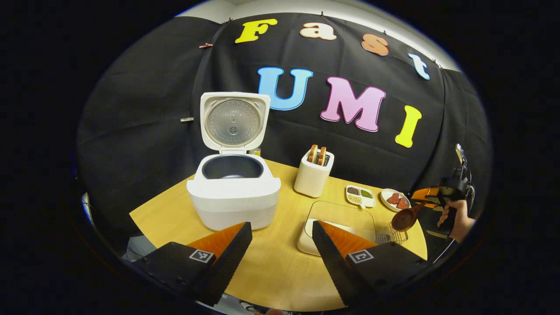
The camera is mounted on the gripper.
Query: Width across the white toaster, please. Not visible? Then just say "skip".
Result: 11.5 centimetres
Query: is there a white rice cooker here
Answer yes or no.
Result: yes
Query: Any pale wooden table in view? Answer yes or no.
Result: yes
